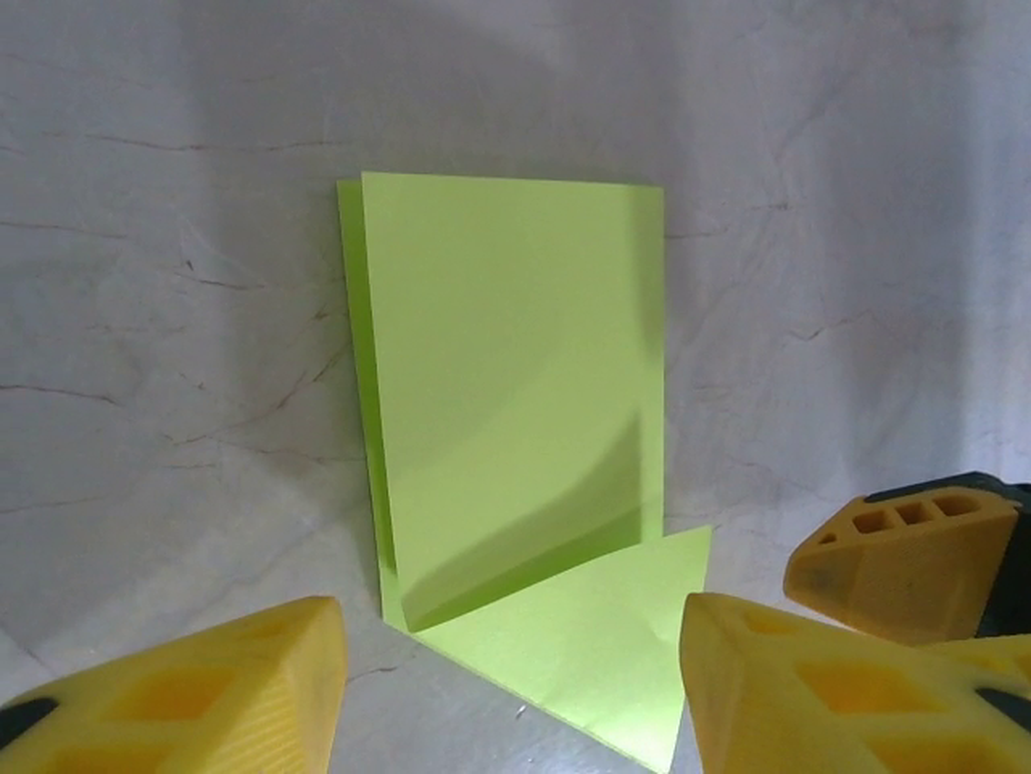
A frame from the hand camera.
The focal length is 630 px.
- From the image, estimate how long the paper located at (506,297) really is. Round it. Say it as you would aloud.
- six inches
